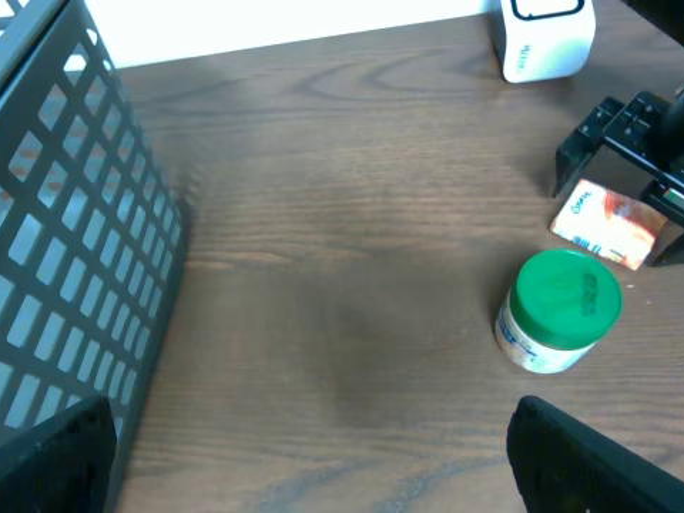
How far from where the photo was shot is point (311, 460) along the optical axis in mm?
358

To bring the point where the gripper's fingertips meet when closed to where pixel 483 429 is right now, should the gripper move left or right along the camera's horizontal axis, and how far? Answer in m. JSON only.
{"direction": "right", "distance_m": 0.115}

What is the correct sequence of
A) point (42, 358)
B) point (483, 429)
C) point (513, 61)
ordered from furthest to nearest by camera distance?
point (513, 61), point (483, 429), point (42, 358)

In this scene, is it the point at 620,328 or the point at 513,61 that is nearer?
the point at 620,328

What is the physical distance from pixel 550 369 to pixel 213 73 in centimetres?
52.8

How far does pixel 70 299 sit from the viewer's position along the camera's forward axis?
0.266 metres

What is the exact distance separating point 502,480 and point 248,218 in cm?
32.4

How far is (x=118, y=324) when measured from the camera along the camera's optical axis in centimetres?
32.4

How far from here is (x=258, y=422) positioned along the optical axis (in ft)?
1.233

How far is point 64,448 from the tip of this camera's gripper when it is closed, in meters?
0.044

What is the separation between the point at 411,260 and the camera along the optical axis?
437 mm

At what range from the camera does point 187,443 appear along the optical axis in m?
0.372

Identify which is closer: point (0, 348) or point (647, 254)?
point (0, 348)

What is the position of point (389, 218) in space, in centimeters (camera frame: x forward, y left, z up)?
(46.2, -4.6, 3.7)

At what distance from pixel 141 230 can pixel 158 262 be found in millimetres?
43

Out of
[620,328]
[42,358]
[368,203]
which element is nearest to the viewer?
[42,358]

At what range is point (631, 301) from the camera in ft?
1.307

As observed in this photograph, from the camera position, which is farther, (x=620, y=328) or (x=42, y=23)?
(x=620, y=328)

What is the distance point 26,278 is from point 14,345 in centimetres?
3.5

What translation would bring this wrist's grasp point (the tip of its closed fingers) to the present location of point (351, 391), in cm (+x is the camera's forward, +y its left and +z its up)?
(28.7, -1.5, -7.7)

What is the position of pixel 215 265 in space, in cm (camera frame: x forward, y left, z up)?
(45.5, 12.7, -0.9)

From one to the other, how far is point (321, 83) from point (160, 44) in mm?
240

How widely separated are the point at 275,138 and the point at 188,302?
8.53 inches

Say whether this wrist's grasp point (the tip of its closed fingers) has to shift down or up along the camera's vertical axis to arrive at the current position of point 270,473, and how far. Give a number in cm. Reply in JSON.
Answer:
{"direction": "down", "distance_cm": 13.6}

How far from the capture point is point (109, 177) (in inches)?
11.84

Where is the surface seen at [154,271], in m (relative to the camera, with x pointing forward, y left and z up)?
(0.379, 0.158, -0.013)

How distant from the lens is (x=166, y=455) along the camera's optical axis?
36.9 cm
